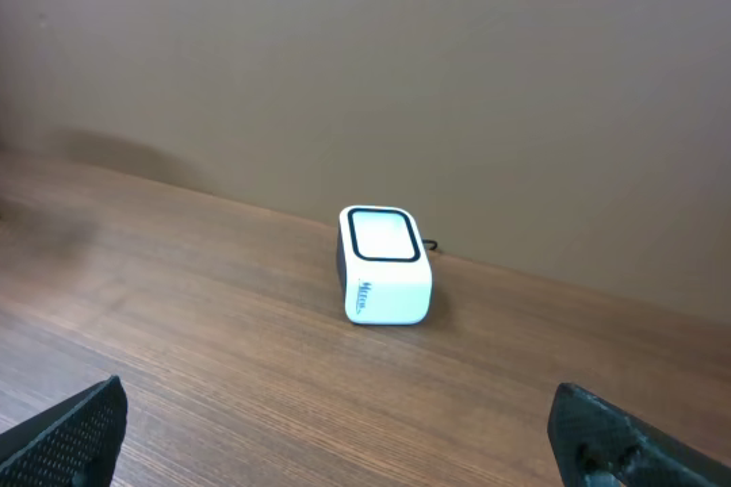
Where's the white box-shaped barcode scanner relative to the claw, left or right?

right

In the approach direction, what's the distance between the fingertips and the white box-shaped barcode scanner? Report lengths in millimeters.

327

